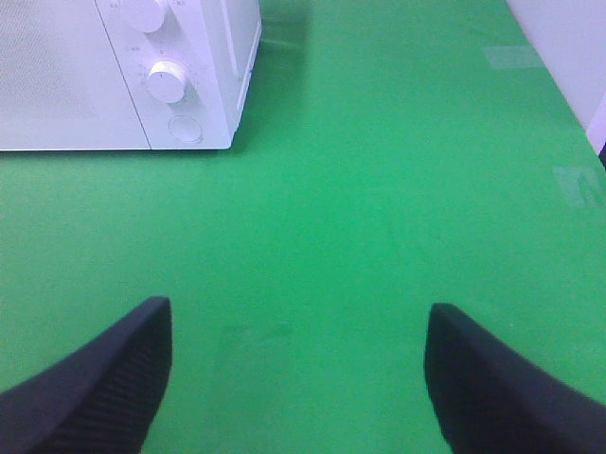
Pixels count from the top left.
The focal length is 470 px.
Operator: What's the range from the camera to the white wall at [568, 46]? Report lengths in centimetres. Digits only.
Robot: 58.3
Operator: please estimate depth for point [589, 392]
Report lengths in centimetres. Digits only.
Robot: 34.2
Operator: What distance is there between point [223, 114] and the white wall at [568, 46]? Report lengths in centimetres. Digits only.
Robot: 42.8
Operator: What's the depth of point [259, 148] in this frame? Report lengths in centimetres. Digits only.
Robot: 54.5
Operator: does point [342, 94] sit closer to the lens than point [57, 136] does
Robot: No.
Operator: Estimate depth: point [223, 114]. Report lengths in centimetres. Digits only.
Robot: 49.4
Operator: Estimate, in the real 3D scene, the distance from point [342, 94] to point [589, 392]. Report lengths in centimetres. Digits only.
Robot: 41.4
